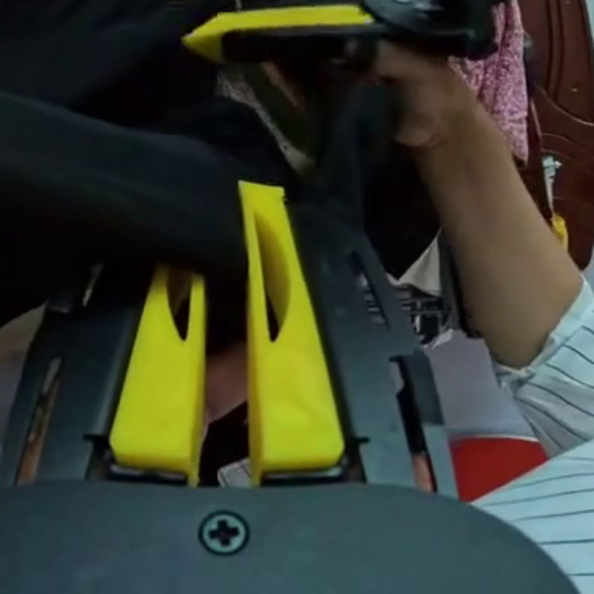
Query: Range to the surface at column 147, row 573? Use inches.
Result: 1.9
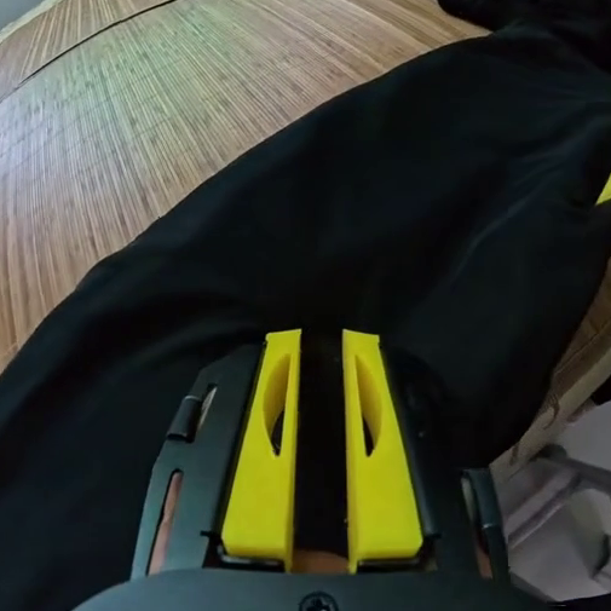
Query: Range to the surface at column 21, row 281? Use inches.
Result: 11.3
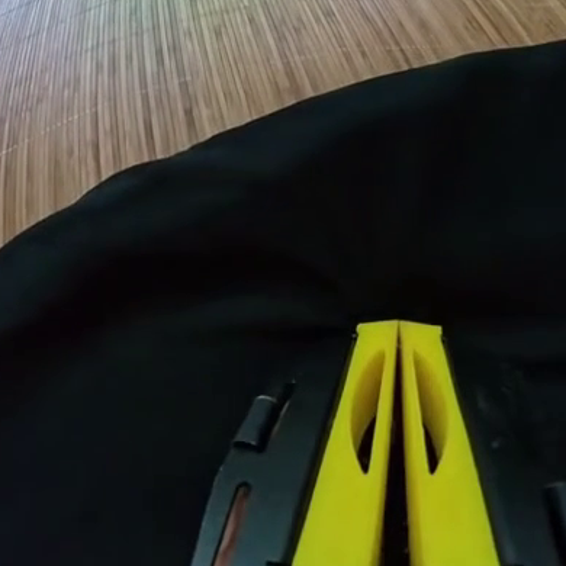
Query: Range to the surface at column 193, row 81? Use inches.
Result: 10.5
